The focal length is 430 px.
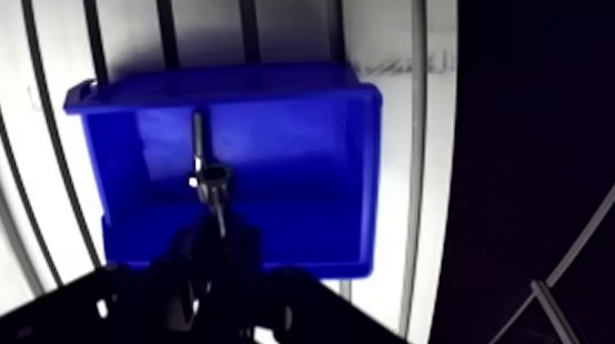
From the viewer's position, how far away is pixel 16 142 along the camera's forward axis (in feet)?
0.866

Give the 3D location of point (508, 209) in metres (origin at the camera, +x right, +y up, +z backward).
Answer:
(0.688, -0.122, -1.334)

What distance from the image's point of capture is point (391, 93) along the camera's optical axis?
0.255m

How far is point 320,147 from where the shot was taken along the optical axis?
0.266 metres

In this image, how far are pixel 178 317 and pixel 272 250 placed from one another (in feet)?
0.373

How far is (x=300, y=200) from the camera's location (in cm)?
27.7

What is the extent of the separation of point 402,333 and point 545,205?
124.3 centimetres

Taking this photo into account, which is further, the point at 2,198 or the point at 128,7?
the point at 2,198

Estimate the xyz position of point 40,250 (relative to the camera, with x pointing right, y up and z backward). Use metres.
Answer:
(-0.227, -0.065, -0.307)

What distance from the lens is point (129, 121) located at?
0.252 metres

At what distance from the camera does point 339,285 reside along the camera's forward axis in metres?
0.321

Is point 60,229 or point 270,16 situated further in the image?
point 60,229

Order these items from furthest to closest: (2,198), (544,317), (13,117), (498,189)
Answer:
(544,317) → (498,189) → (2,198) → (13,117)

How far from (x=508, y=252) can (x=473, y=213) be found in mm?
259

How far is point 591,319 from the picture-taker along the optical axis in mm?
1509

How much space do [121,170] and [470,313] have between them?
5.329 feet

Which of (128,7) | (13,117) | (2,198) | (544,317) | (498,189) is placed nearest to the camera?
(128,7)

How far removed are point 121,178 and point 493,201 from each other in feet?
4.251

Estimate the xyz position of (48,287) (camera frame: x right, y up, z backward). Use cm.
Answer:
(-23.6, -10.4, -32.5)

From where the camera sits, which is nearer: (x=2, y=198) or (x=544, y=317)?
(x=2, y=198)

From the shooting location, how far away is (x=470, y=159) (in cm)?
124.7

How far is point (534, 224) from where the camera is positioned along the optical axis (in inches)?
53.85

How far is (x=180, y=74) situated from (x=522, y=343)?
6.462 ft
